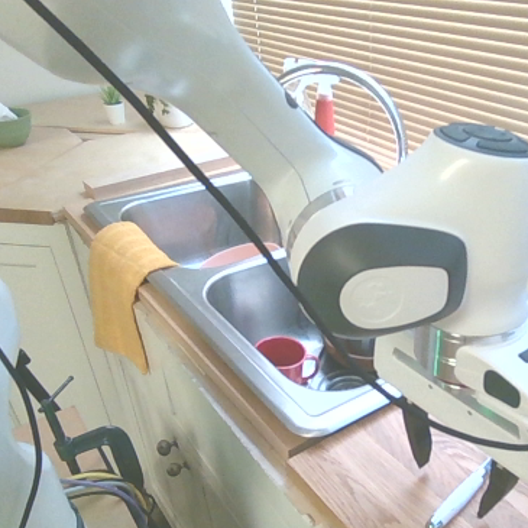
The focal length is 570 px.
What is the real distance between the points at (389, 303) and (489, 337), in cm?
9.2
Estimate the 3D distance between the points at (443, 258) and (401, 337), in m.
0.16
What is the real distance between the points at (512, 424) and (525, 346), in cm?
6.3
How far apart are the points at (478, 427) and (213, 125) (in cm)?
30.5
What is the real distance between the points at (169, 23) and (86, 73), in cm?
4.7
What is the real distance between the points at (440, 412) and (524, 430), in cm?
9.3
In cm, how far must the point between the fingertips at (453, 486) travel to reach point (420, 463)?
4.1
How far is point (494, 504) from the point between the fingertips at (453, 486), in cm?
6.1
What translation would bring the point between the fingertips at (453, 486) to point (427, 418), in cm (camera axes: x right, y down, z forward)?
-2.8, -7.0, -1.3
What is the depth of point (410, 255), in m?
0.34
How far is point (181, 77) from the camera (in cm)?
34.4
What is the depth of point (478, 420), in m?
0.47
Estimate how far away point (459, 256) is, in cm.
35.2
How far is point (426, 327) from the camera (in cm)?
42.7
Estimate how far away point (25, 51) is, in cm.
26.5
